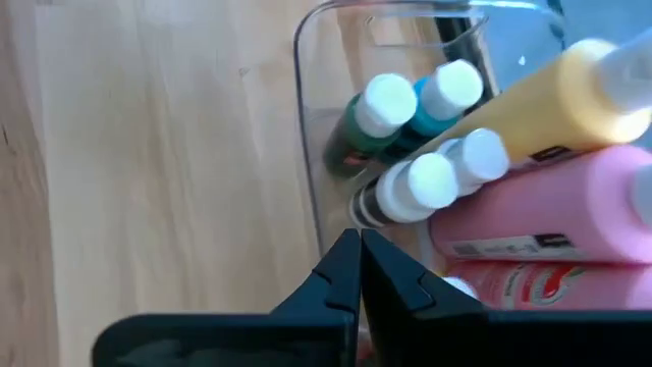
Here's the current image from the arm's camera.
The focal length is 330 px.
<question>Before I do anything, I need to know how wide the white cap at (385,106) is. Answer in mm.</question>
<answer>33 mm.</answer>
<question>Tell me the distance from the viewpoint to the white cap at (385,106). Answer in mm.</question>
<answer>160 mm.</answer>
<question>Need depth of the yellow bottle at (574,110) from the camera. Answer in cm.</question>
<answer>13.8 cm.</answer>
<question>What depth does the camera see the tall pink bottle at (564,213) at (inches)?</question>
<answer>5.6 in.</answer>
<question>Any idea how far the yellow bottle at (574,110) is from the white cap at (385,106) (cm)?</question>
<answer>8.0 cm.</answer>
